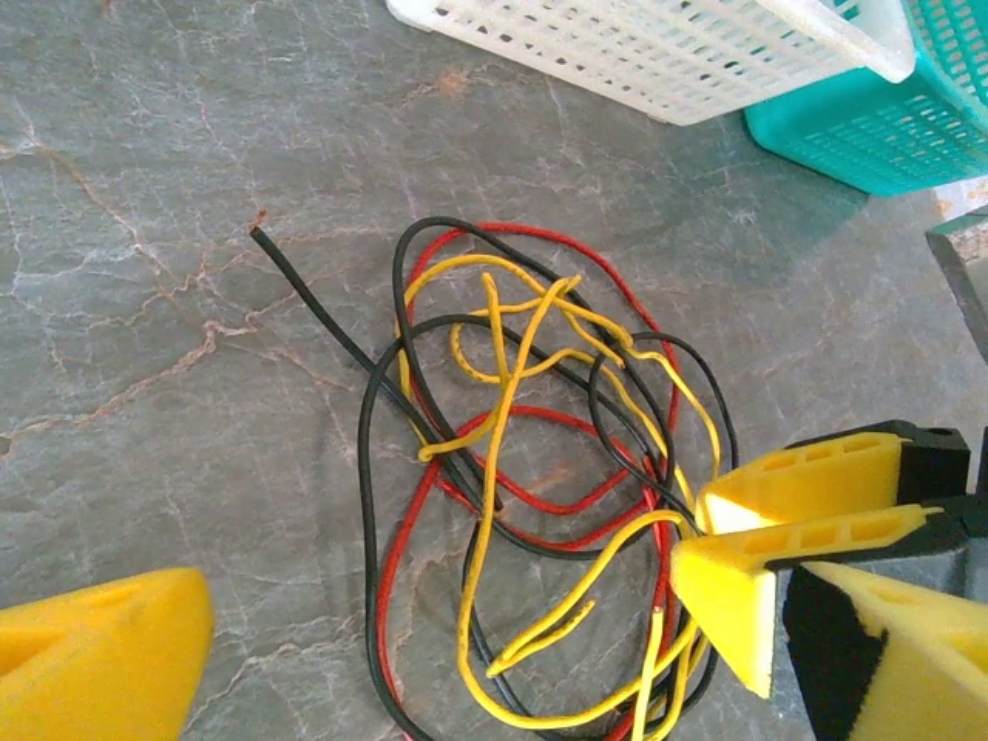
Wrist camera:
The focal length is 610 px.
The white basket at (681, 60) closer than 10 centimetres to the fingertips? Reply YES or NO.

NO.

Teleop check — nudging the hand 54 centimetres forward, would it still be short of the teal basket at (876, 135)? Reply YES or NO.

NO.

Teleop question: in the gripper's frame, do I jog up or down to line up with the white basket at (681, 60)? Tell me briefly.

The gripper should go up.

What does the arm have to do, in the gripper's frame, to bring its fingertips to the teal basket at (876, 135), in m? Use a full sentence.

Move the gripper 0.233 metres to the right, 0.042 metres up and 0.331 metres forward.

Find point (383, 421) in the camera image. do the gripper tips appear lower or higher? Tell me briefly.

The gripper tips are lower in the camera image.

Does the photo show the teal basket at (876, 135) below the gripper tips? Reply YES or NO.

NO.

